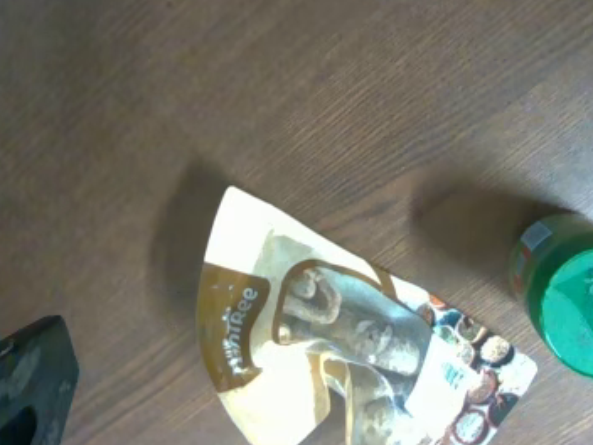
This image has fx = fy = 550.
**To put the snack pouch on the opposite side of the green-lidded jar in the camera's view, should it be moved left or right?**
right

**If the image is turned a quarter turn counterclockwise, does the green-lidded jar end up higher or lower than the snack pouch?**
higher

